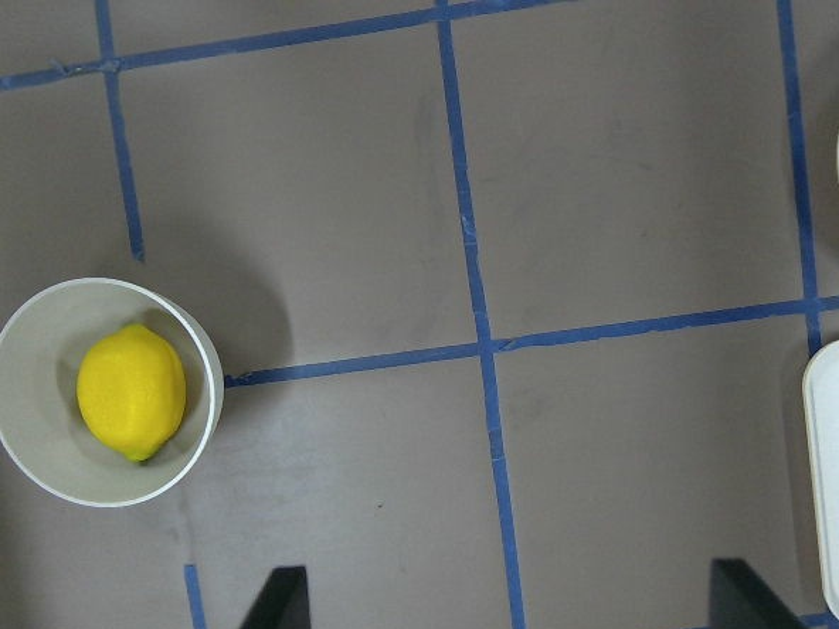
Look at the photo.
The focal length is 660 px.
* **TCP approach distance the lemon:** 27.8 cm.
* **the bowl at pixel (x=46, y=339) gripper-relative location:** Left: 29.7 cm, up: 3.2 cm and forward: 29.6 cm.
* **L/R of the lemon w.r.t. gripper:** Left.
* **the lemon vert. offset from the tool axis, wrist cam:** Up: 0.2 cm.
